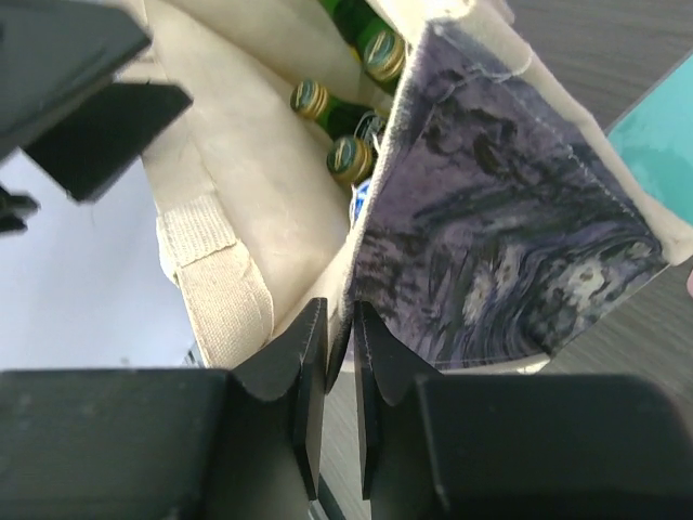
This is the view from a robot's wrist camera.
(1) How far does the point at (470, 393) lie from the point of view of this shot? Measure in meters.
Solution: 0.033 meters.
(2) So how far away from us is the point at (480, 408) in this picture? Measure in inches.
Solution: 1.3 inches.
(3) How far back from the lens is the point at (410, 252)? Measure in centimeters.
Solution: 18.0 centimeters.
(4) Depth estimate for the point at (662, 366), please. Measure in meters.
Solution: 0.285 meters.
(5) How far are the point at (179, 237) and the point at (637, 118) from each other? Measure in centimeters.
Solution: 34.2 centimeters.
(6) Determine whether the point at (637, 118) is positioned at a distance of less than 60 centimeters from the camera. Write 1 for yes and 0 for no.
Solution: 1
